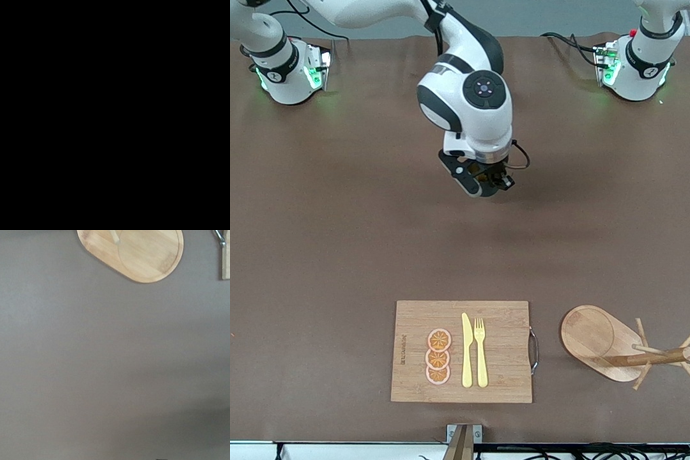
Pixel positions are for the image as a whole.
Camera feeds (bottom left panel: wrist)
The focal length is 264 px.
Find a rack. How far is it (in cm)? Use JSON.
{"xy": [136, 242], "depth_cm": 51.2}
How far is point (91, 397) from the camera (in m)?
0.597
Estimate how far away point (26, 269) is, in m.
0.536
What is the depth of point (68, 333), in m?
0.565
